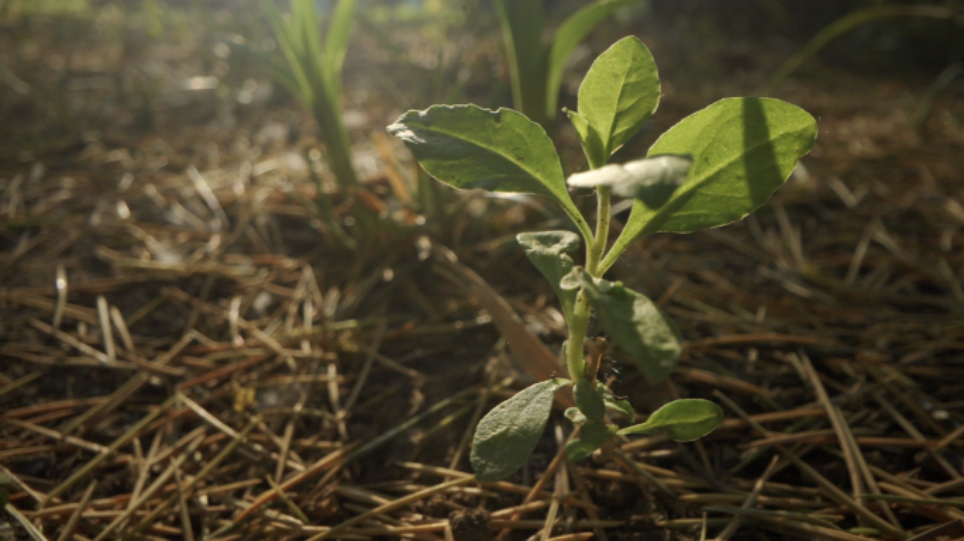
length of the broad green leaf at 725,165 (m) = 0.049
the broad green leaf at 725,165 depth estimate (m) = 0.135
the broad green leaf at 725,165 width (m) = 0.022
